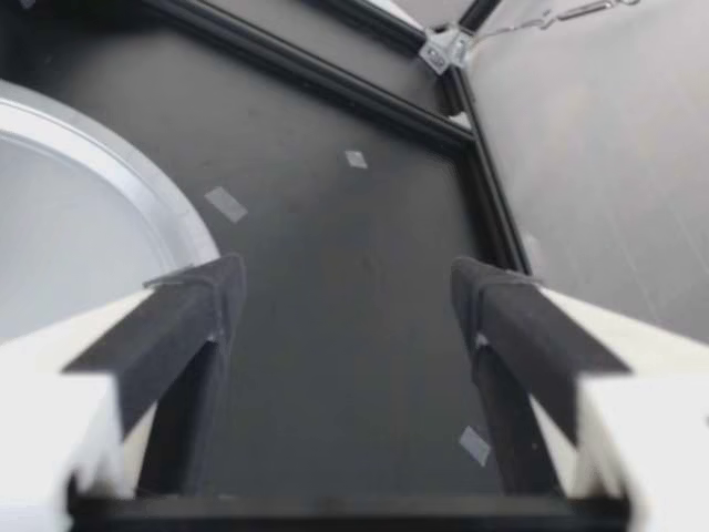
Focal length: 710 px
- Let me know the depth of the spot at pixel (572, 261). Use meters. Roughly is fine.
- Relative to the camera, the spot at pixel (572, 261) sits at a depth of 0.64 m.
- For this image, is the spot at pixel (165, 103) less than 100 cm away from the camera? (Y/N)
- Y
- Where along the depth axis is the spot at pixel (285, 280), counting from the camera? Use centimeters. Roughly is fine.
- The spot at pixel (285, 280) appears at a camera distance of 47 cm.
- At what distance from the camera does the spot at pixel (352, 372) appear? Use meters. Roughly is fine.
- The estimated depth of the spot at pixel (352, 372) from the camera is 0.45 m.
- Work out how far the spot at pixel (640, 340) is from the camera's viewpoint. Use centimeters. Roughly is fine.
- In this image, the depth of the spot at pixel (640, 340) is roughly 8 cm.
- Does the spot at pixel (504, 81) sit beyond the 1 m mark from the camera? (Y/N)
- N
